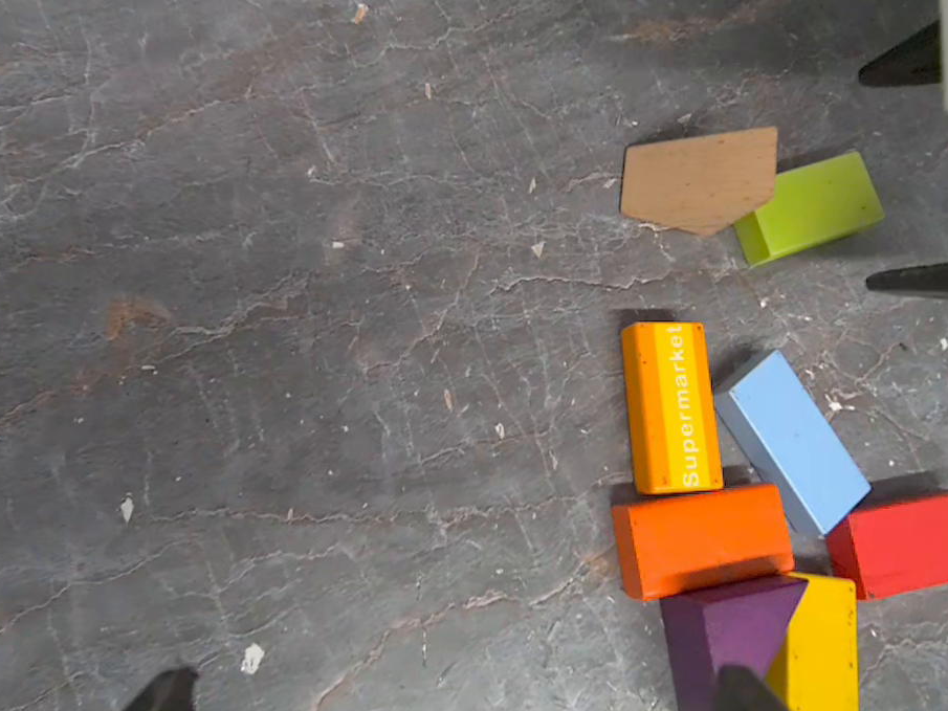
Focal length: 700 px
Q1. how long the green bar at <827, 201> is? Round it.
A1. approximately 6 cm

Q2. Looking at the picture, what's the actual width of the striped orange bar at <673, 424>? Round it.
A2. approximately 3 cm

Q3. Is the green bar at <827, 201> or is the purple prism the farther one from the camera?
A3. the green bar

Q4. distance camera the striped orange bar at <673, 424>
Round it.
A4. approximately 25 cm

